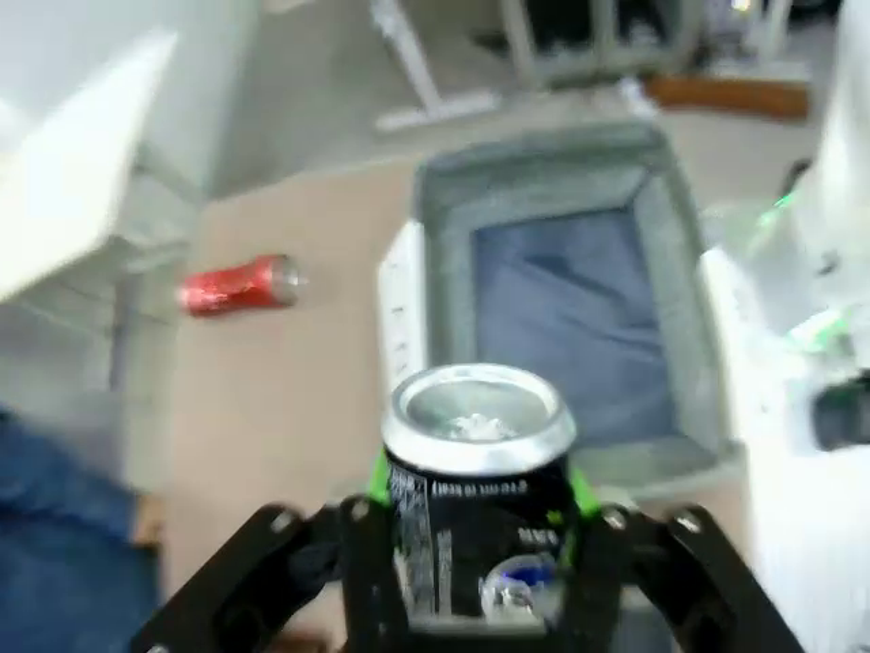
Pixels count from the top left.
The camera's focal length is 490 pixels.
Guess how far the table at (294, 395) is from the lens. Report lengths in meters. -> 0.478
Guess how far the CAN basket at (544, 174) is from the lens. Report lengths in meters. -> 0.423
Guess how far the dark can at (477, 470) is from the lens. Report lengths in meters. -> 0.115
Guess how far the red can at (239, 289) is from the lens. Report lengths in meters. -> 0.490
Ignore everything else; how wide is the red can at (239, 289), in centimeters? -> 4.9
